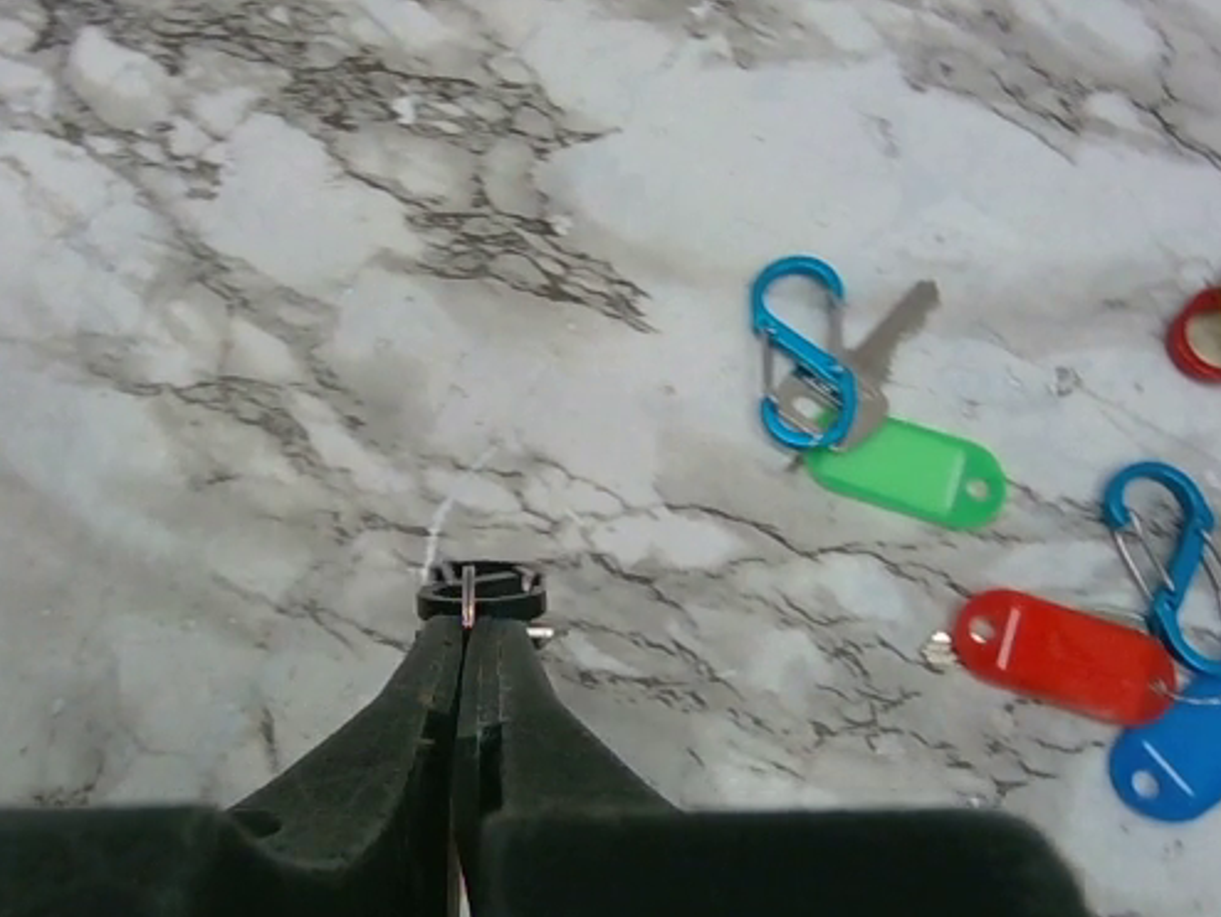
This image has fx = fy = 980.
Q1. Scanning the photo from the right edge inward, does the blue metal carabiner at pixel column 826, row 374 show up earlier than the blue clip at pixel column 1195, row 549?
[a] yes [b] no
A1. [b]

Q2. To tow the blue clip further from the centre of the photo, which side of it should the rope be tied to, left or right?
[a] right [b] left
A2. [a]

